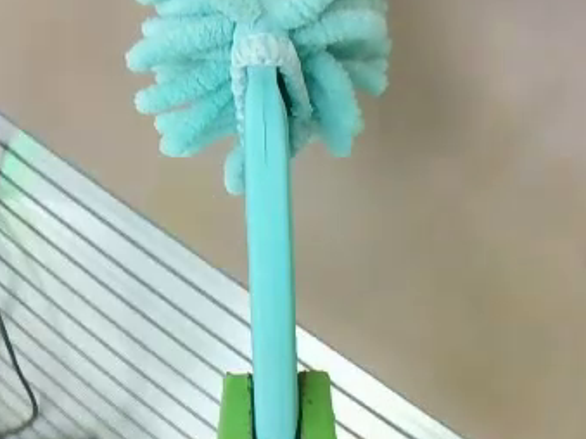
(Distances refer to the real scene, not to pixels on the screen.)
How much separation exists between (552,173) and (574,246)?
1.59 inches

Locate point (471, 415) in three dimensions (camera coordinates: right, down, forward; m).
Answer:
(0.106, 0.114, 0.345)

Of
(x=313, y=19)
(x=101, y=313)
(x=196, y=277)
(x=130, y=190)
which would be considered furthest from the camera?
(x=101, y=313)

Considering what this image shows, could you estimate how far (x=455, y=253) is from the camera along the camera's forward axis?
0.331 metres

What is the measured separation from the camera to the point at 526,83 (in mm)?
301

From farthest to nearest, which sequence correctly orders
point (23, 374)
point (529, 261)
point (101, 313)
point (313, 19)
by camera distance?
point (23, 374) → point (101, 313) → point (529, 261) → point (313, 19)

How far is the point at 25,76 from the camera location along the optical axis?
40.5 centimetres

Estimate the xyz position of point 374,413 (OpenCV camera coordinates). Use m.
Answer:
(0.072, 0.167, 0.518)

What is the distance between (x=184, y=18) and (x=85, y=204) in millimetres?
486

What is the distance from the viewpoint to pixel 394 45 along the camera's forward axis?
1.049 ft

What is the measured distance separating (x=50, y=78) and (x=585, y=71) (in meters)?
0.334

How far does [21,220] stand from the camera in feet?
2.015

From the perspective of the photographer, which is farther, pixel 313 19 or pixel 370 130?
pixel 370 130

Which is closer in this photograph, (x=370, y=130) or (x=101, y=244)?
(x=370, y=130)

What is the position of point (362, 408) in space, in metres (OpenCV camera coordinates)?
(0.062, 0.163, 0.521)

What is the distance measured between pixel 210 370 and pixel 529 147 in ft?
1.227

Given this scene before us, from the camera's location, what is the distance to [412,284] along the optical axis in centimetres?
34.3

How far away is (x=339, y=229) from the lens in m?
0.351

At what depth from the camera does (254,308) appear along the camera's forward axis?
121 mm

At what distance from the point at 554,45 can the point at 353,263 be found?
0.533 feet

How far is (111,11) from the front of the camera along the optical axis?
0.371 metres

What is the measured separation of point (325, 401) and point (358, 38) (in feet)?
0.258

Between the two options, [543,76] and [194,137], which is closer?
[194,137]
